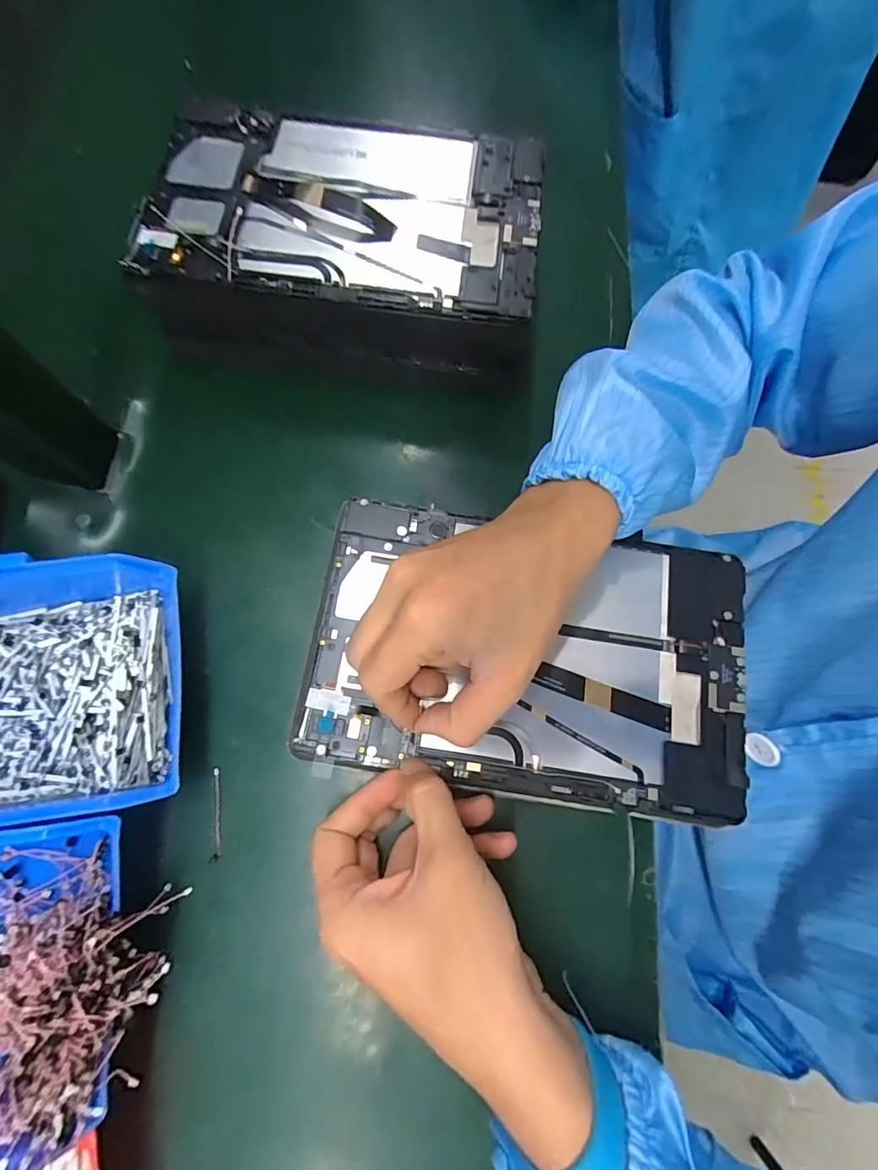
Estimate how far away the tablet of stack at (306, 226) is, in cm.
30.9
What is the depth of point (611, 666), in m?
0.28
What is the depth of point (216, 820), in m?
0.27
